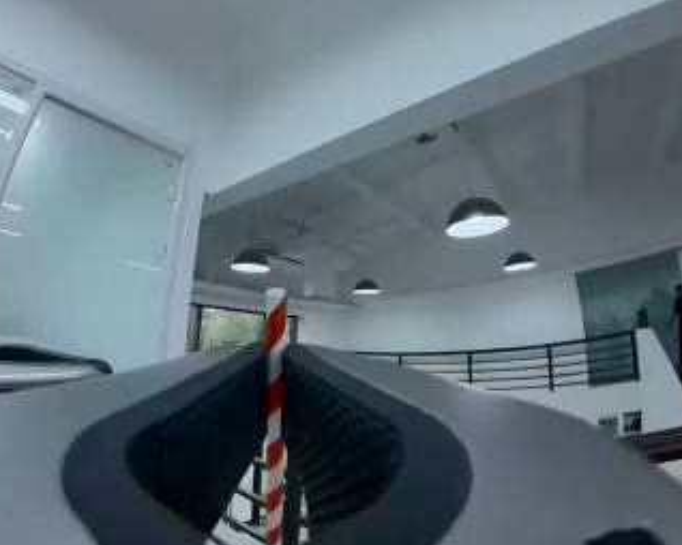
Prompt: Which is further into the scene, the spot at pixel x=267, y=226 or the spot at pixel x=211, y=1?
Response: the spot at pixel x=267, y=226

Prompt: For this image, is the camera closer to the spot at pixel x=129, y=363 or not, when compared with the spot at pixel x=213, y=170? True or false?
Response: true

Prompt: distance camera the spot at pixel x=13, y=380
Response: 0.12 m

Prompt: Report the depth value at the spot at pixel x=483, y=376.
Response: 6.53 m

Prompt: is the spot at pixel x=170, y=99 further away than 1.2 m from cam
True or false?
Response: true

